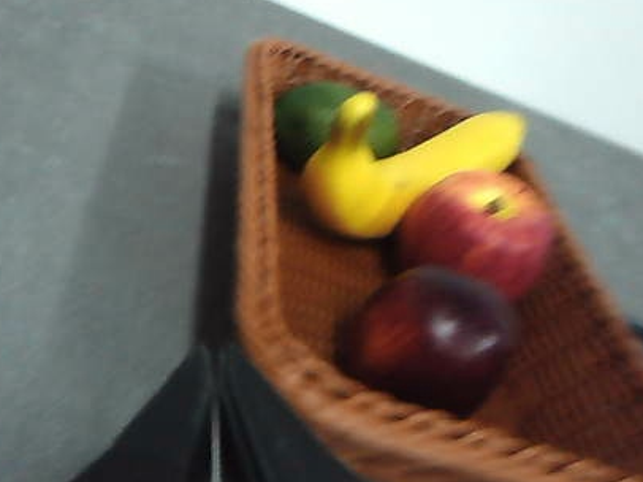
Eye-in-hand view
> If something is placed just right of the green fruit seen at (308, 107) in the picture, is it on the side of the green fruit seen at (308, 107) that faces the red apple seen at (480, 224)?
Yes.
> If a robot that mixes up left and right were told to grab the one on the right in this view, which of the banana or the red apple would it grab?
The banana.
> Should an alarm that triggers when the banana is left of the gripper in the camera view stay silent?
Yes.
> From the camera's view, to sweep the green fruit seen at (308, 107) away from the gripper, do you sweep to the left?
No.
> For a loop over y counting down from height-1 in top-left-origin pixel coordinates, which is reached first, the green fruit seen at (308, 107) or the red apple?
The red apple.
